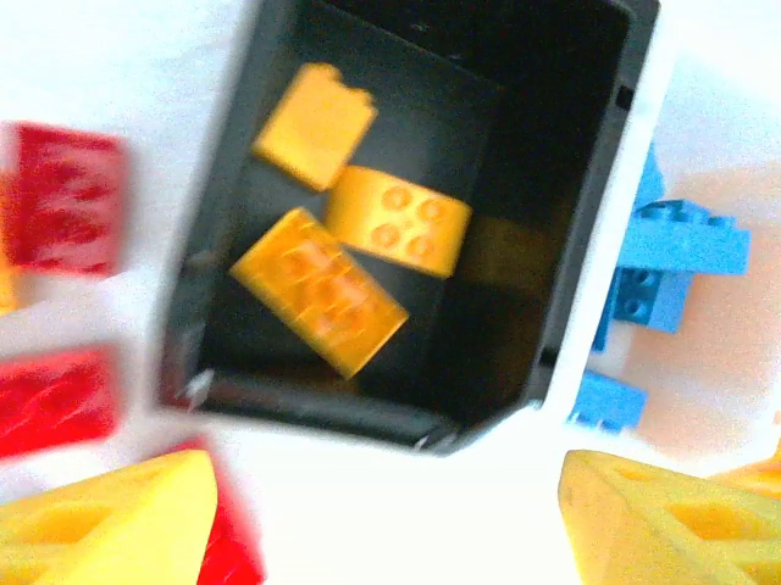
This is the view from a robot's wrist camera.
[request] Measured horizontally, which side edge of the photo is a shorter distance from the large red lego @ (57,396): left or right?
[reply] left
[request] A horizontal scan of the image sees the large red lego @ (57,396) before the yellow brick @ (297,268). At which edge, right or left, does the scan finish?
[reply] right
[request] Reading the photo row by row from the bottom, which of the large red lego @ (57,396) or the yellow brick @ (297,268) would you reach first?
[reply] the large red lego
